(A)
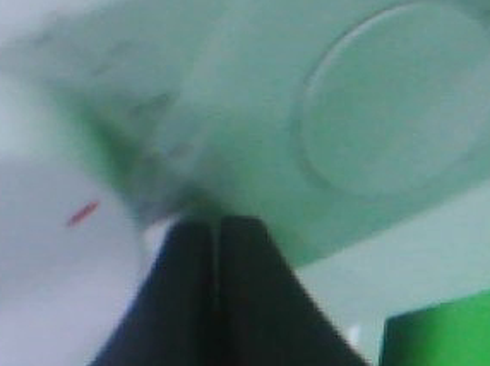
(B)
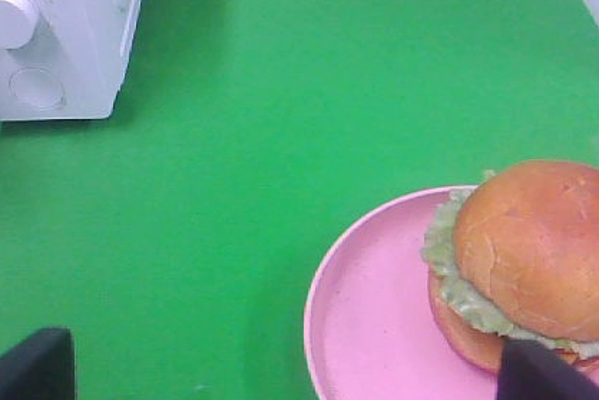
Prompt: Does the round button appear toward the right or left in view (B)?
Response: Left

